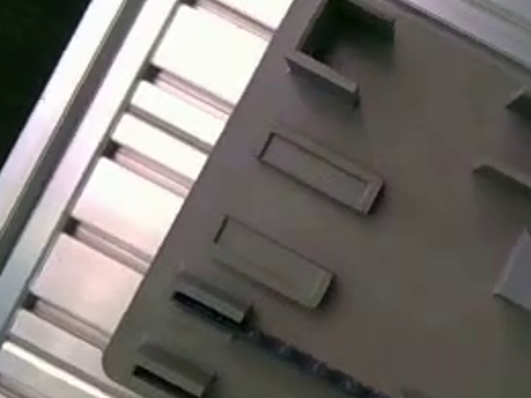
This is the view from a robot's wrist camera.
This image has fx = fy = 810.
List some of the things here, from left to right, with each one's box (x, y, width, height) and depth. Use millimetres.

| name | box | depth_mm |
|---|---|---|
| gray plastic block | [172, 271, 79, 56] | 341 |
| gray plastic block | [212, 216, 121, 92] | 355 |
| gray plastic block | [257, 129, 125, 85] | 357 |
| gray plastic block | [286, 2, 108, 104] | 328 |

